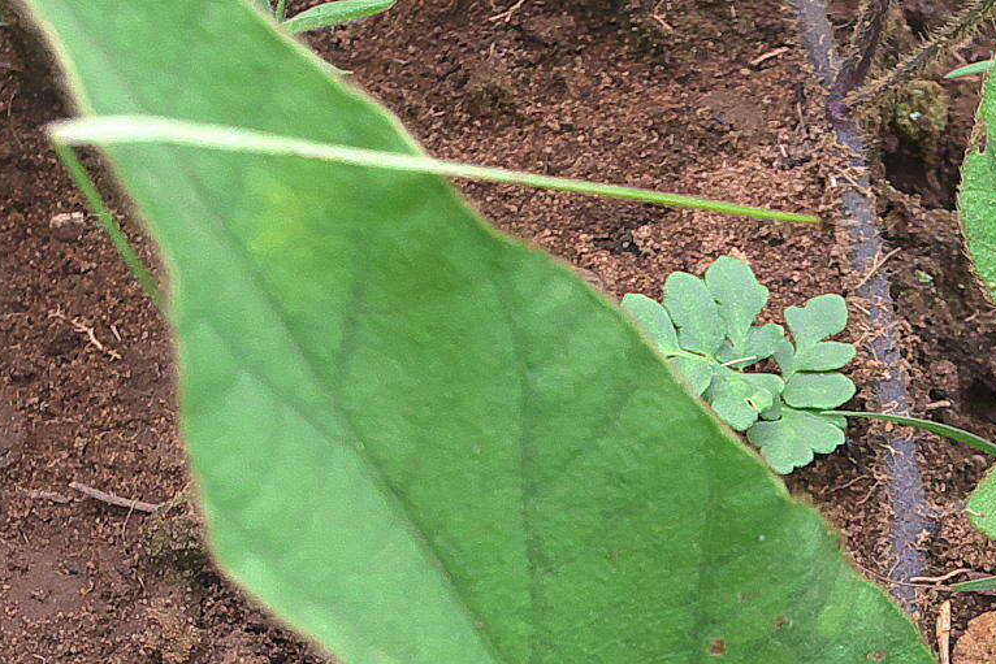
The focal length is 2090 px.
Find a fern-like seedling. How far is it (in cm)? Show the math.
Position in the image: (743, 344)
Endpoints: (665, 285), (847, 433)
Size in the image = √((847 - 665)² + (433 - 285)²) = 235 px
Real size ≈ 2.4 cm
Depth = focal length × real size / size in the image = 2090 × 2.4 / 235 = 21.3 cm
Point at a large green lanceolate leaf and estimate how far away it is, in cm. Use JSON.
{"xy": [494, 543], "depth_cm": 14.0}
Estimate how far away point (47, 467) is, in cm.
21.5
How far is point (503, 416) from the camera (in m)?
0.138
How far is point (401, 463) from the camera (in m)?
0.135
